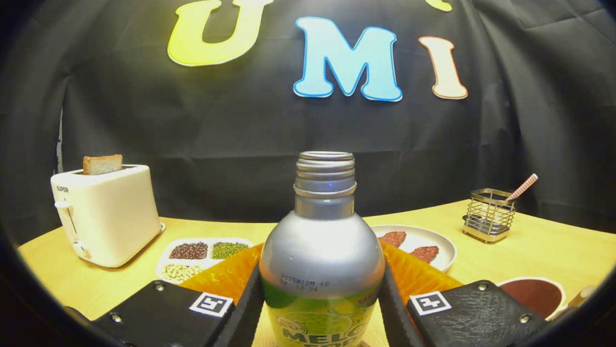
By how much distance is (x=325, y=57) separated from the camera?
1.709 feet

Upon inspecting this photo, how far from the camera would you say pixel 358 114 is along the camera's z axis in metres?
0.555

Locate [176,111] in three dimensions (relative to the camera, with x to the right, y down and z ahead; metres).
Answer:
(-0.325, -0.163, 0.474)

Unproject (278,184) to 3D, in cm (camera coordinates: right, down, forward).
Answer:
(-7.1, 3.2, 53.9)

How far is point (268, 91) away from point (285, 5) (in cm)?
33.4

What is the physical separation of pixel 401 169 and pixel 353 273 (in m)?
0.564

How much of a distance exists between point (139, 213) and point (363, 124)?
21.50 inches

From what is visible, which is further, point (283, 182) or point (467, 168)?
point (467, 168)

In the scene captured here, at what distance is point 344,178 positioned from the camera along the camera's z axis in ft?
0.324

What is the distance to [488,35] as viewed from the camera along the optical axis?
584 millimetres

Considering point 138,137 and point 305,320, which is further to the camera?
point 138,137

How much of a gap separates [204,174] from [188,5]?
596 millimetres

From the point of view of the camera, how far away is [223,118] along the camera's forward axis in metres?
0.497

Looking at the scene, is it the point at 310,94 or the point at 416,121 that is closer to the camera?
the point at 310,94

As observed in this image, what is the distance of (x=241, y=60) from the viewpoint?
1.591ft

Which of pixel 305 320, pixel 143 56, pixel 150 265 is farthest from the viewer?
pixel 143 56

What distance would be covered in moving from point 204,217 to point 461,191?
0.794 meters

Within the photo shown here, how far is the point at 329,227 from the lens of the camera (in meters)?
0.099

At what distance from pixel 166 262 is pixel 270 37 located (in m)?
0.606

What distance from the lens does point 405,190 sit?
0.606 meters

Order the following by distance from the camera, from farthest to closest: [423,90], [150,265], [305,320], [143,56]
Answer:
[423,90] → [143,56] → [150,265] → [305,320]

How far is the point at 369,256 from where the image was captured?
96 mm

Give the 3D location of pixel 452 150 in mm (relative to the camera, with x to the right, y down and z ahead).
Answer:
(463, -75, 628)
